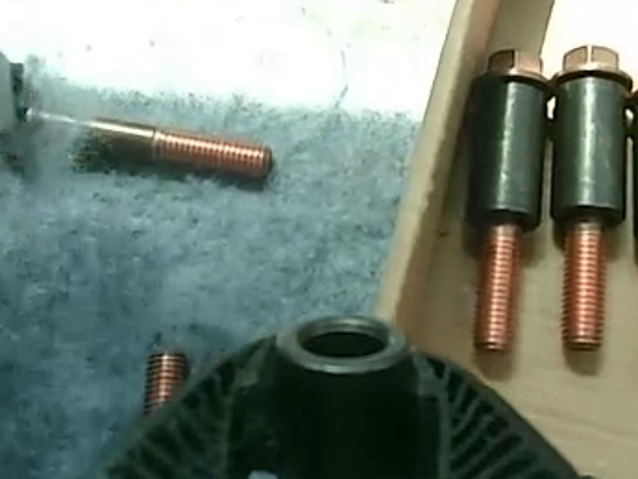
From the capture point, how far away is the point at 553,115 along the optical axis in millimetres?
207

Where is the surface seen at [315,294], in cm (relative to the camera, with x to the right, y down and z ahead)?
(-0.1, 1.4, 21.0)

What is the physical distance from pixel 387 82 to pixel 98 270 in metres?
0.09

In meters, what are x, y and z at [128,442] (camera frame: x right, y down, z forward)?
(-0.022, 0.024, 0.101)

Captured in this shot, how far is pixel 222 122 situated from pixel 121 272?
0.156ft

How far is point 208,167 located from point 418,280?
0.228 ft

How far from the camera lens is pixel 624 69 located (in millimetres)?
218

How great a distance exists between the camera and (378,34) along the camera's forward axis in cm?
23.1

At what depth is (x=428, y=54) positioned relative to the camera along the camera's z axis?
0.747ft

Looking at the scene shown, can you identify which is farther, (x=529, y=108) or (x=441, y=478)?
(x=529, y=108)

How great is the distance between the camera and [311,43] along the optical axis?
23.2 cm

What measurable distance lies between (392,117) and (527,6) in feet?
0.16

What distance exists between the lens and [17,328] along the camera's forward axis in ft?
0.71

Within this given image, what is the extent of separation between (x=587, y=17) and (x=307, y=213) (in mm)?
94

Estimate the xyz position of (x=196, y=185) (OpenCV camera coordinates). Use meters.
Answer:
(-0.032, -0.014, 0.222)

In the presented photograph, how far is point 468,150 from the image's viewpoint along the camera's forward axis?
0.21 metres

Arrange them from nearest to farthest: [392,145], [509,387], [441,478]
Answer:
[441,478] < [509,387] < [392,145]

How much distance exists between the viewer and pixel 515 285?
0.20 metres

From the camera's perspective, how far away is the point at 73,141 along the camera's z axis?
230 millimetres

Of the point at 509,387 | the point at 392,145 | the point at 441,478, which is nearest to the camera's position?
the point at 441,478

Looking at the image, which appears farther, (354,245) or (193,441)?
(354,245)

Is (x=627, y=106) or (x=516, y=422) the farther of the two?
(x=627, y=106)
